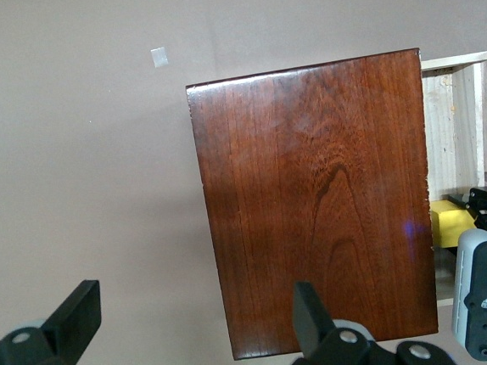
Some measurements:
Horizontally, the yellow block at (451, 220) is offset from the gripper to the right.
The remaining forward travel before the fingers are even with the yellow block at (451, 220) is 0.251 metres.
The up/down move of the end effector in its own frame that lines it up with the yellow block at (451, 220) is 0.030 metres down.
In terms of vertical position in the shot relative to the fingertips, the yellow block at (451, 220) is further up.
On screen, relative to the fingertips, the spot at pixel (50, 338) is lower.
